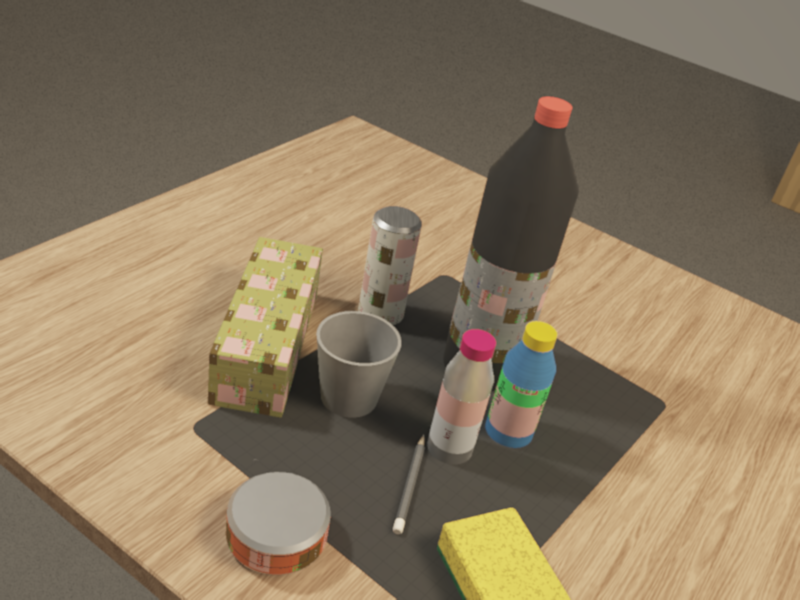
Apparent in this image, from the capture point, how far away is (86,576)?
66.84 inches

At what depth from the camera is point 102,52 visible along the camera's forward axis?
3731 mm

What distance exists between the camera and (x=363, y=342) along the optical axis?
2.871ft

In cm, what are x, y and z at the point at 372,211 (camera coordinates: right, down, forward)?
(-3.8, -12.2, 118.4)

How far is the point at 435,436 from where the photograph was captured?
0.817 m

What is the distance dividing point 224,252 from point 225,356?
0.280 meters

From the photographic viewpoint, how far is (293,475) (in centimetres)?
73.6

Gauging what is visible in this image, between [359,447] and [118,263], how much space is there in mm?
384

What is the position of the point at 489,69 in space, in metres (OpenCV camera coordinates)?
(0.451, -1.160, 4.314)

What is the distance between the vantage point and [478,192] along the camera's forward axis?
4.192 feet

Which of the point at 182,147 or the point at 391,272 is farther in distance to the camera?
the point at 182,147

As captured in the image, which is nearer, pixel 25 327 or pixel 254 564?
pixel 254 564

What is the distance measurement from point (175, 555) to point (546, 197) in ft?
1.460

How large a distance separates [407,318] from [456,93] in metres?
3.162

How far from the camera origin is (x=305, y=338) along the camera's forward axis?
3.091 feet

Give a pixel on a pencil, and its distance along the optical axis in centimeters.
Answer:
(409, 488), 78.1 centimeters

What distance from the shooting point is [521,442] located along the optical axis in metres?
0.853

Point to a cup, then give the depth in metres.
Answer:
(356, 345), 0.877 metres

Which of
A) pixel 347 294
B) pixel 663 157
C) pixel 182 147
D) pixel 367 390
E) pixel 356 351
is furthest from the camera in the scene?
pixel 663 157
